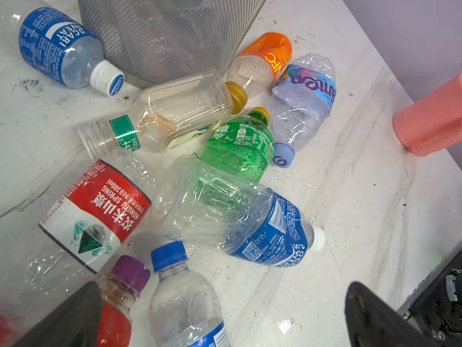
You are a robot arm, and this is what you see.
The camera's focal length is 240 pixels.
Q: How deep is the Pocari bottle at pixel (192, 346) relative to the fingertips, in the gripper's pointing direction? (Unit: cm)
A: 4.0 cm
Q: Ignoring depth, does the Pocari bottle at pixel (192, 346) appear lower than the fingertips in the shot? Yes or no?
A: yes
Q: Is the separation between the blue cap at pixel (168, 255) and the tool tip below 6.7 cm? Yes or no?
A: no
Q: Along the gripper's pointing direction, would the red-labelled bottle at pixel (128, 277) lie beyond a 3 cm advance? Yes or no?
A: yes
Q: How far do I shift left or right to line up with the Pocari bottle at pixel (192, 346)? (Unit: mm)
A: 23 mm to the left
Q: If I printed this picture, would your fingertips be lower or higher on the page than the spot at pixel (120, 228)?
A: lower
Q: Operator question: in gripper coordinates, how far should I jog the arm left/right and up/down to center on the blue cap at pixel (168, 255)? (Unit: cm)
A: 4.8 cm to the left, 7.9 cm down
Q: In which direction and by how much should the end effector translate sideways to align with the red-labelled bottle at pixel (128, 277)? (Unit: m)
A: 0.080 m to the left
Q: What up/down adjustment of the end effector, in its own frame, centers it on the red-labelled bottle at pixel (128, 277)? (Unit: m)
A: 0.087 m down
